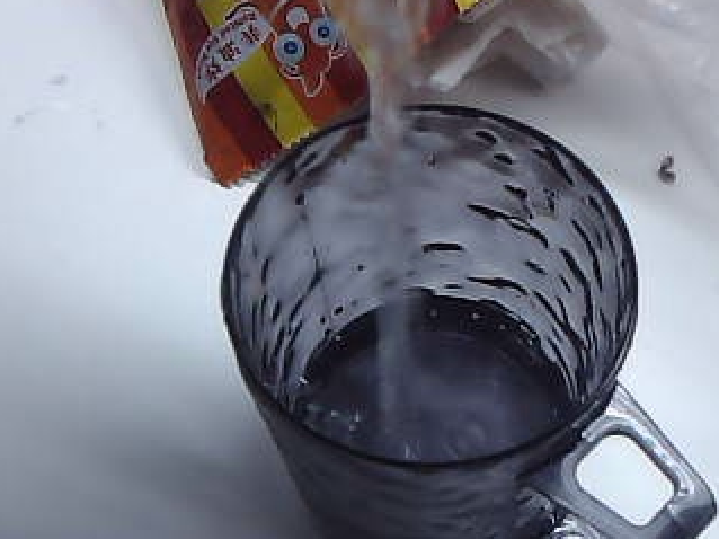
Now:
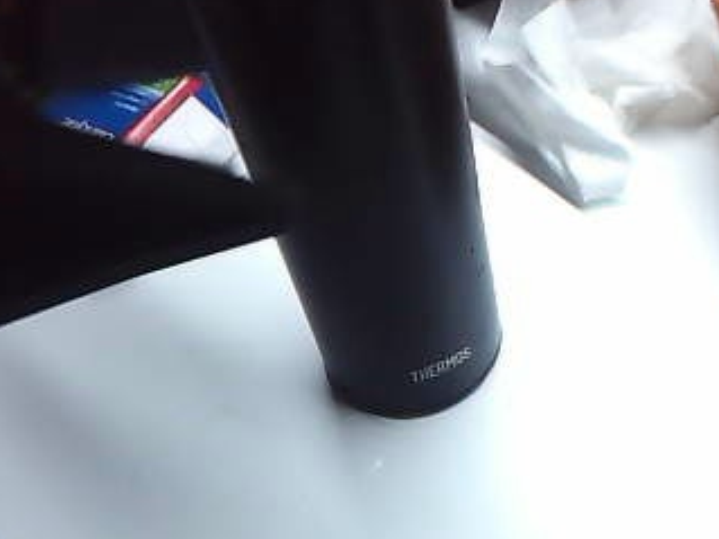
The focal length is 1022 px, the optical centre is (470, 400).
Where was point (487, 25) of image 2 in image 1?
out of view
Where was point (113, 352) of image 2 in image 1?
out of view
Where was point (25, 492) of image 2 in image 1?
out of view
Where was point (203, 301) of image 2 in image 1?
out of view
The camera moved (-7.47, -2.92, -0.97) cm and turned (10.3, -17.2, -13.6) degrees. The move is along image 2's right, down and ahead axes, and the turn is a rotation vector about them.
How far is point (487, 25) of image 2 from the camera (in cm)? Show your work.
Match in image 1: out of view, so can't triangulate
Depth ~ 44.0 cm
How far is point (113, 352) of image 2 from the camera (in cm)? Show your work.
Match in image 1: out of view, so can't triangulate
Depth ~ 38.7 cm
